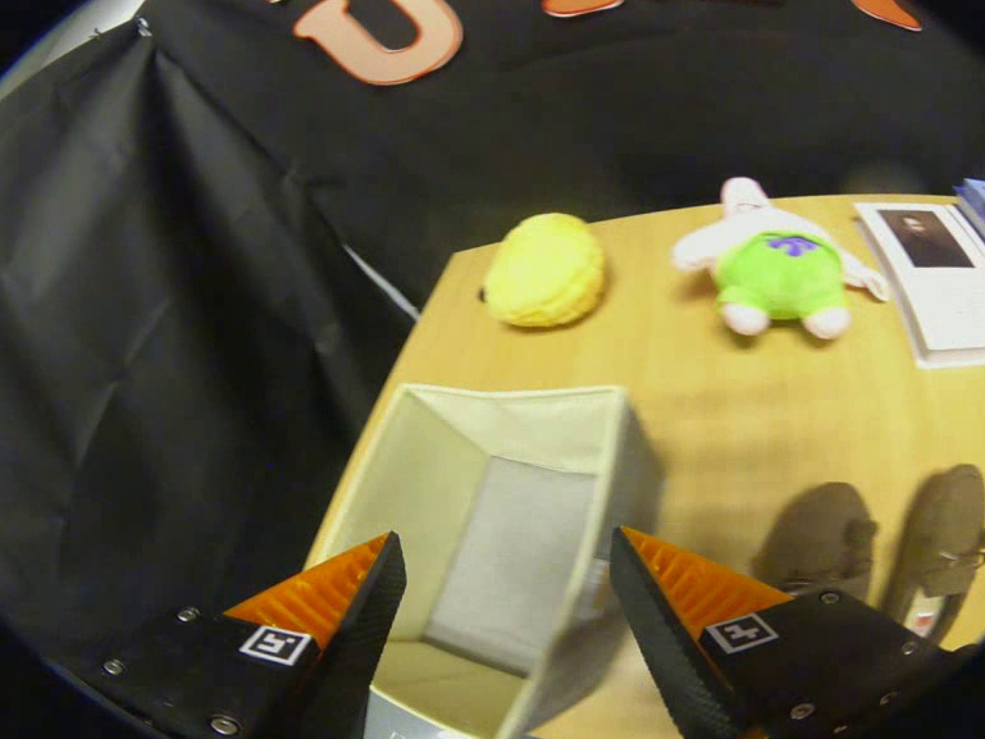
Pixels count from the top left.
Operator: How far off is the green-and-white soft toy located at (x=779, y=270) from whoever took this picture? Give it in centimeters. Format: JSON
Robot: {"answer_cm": 30}
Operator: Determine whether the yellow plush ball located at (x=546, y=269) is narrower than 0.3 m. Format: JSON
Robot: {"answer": true}
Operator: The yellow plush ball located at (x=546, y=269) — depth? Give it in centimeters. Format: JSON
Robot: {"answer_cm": 46}
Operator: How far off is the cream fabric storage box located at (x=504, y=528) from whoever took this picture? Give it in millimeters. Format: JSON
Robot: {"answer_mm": 374}
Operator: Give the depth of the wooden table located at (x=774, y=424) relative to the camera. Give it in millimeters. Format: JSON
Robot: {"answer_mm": 317}
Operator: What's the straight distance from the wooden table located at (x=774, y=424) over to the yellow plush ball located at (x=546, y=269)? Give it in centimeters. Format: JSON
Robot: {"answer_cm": 30}
